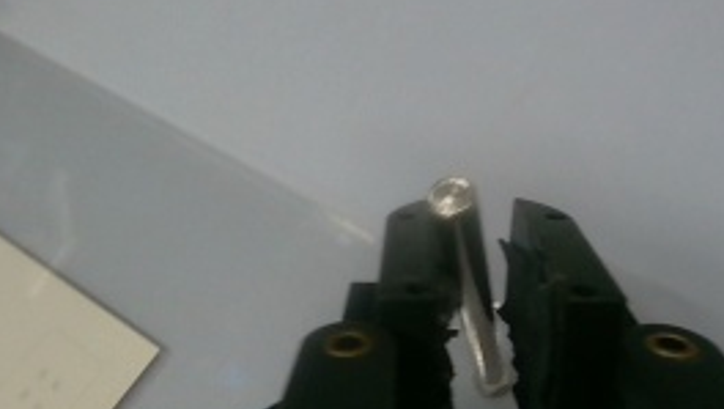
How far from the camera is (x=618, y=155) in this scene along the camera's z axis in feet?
0.492

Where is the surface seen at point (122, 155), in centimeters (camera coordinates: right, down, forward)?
(-7.8, -1.6, 20.5)

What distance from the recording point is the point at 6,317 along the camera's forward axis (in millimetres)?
177

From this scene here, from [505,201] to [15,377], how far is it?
0.137 m

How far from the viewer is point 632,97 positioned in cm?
15.9

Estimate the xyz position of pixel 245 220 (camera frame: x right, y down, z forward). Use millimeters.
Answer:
(-33, 5, 173)

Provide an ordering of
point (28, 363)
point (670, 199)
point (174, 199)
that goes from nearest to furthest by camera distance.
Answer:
point (670, 199), point (28, 363), point (174, 199)

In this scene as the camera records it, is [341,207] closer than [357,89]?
Yes

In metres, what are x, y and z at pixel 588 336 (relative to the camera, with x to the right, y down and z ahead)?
(0.028, 0.016, 0.072)

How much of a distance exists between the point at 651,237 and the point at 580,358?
0.075m

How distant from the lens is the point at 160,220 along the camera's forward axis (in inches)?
7.17

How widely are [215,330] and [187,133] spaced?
7.5 centimetres

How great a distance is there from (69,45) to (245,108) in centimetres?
10.1

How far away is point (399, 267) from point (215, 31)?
0.574ft

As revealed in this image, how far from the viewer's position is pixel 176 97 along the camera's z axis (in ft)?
0.702

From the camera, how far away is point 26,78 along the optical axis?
24.8cm

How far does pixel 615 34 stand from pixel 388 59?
0.071m

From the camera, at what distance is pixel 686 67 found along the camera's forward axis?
0.160 meters

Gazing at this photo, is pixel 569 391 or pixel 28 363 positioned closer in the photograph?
pixel 569 391

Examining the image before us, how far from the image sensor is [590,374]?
0.238 feet

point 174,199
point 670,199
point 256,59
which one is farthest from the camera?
point 256,59

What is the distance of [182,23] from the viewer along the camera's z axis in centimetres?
24.1
